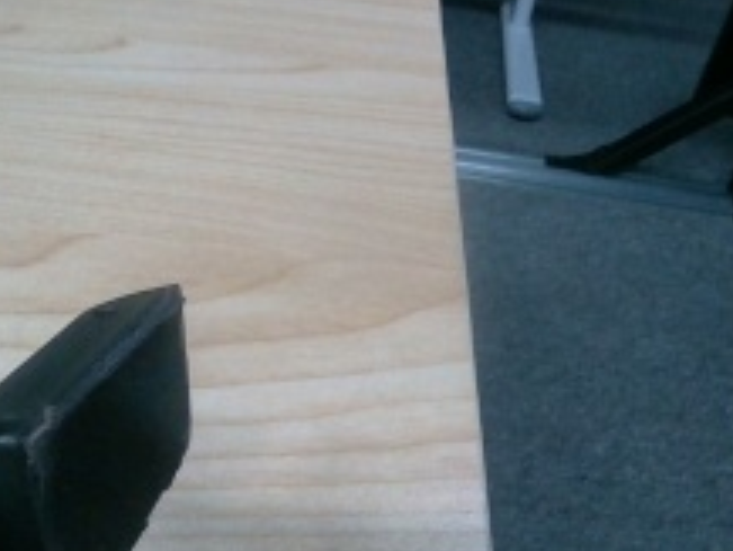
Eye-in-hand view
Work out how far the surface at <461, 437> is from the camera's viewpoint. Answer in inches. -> 5.7
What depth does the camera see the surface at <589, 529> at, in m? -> 0.823
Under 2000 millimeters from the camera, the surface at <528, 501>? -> Yep
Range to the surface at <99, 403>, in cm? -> 7.2
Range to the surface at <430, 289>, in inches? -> 7.0
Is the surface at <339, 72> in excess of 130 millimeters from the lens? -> Yep
